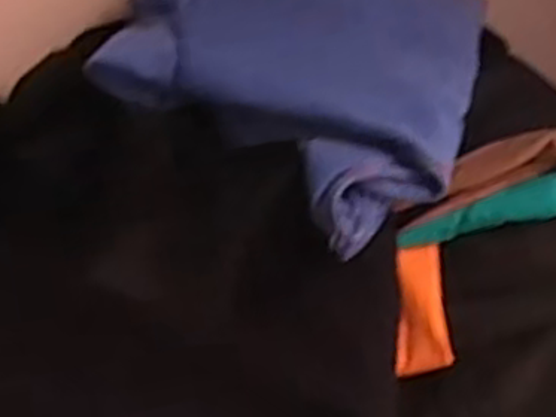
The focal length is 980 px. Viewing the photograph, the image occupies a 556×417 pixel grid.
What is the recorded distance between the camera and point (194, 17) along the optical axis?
26.83 inches

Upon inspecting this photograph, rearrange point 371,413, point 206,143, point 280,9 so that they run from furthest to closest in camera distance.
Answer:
point 280,9 → point 206,143 → point 371,413

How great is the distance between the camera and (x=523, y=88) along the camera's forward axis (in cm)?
81.6

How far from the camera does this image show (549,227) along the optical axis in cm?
64.3

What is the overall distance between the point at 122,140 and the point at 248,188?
0.361 feet

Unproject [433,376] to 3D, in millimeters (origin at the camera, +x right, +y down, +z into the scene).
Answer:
(94, 102, 599)

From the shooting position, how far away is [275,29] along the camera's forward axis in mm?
662

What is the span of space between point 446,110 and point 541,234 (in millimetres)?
108

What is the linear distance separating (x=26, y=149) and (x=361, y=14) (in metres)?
0.249

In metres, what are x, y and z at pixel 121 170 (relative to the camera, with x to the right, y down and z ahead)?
(-0.101, -0.025, 0.633)

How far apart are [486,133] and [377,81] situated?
23.2 cm

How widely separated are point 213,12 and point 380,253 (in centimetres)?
21.8

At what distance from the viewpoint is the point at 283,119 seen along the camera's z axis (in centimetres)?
61.1

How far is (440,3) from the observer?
0.673 meters

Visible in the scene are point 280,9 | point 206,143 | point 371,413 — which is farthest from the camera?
point 280,9

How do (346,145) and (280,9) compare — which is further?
(280,9)

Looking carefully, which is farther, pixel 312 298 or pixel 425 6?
pixel 425 6

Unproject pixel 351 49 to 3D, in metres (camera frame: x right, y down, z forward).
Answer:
(0.048, -0.105, 0.644)

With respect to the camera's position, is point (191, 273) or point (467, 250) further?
point (467, 250)

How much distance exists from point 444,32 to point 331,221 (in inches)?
7.20

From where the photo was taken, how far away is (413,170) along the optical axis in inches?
22.56

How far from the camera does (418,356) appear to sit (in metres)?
0.593
